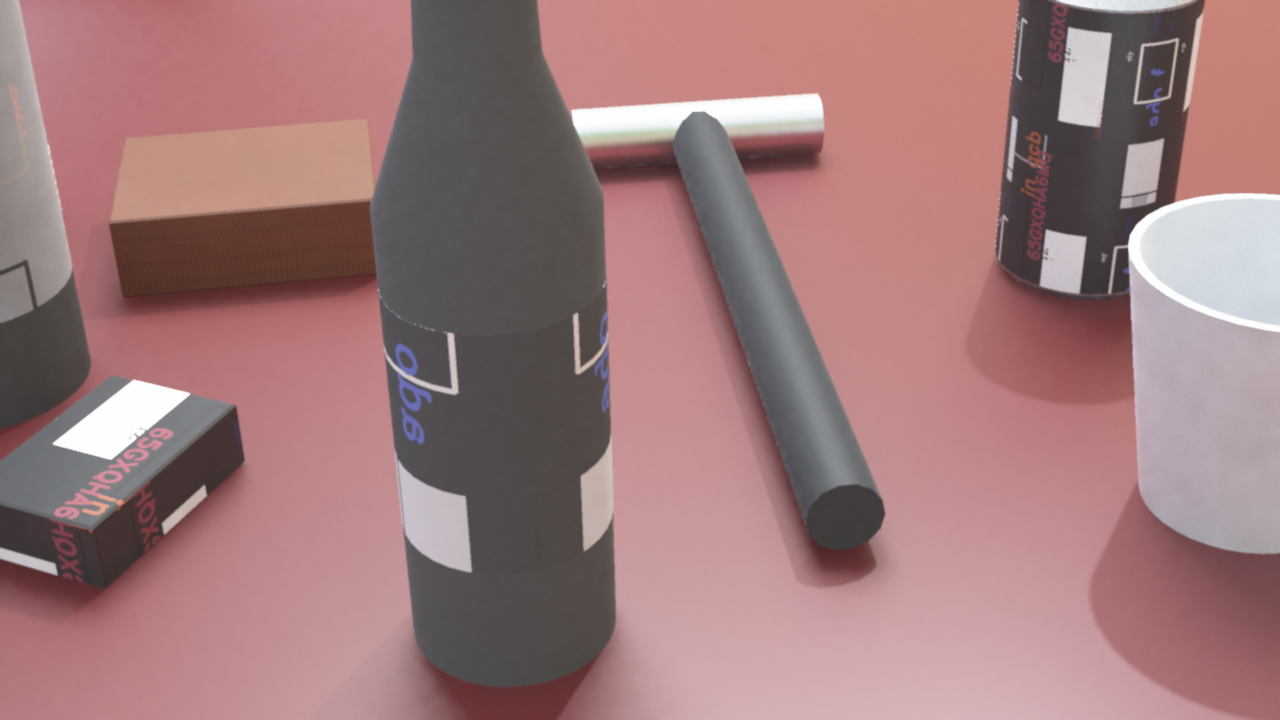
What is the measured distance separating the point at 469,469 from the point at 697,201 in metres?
0.288

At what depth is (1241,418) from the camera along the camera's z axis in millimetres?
528

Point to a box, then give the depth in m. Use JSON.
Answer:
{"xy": [244, 207], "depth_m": 0.702}

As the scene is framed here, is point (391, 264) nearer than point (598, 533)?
Yes

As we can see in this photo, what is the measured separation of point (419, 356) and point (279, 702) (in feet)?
0.381

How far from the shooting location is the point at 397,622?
1.760 feet

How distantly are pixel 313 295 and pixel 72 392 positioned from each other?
10.4 cm

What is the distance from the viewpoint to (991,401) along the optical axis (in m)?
0.635

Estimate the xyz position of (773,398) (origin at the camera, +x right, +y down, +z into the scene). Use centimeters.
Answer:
(4.4, 1.3, 60.3)

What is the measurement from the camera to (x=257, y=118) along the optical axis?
86.0cm

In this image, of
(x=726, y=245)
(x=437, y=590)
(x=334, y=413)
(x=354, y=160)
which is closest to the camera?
(x=437, y=590)

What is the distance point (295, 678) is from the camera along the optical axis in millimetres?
516

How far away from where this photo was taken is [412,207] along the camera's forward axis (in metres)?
0.443

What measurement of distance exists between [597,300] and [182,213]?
0.286 meters

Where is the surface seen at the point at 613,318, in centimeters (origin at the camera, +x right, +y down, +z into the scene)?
(-1.0, -1.6, 69.0)

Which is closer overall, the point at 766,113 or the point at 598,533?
the point at 598,533

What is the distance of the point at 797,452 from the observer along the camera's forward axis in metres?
0.573

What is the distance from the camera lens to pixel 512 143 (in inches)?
17.19
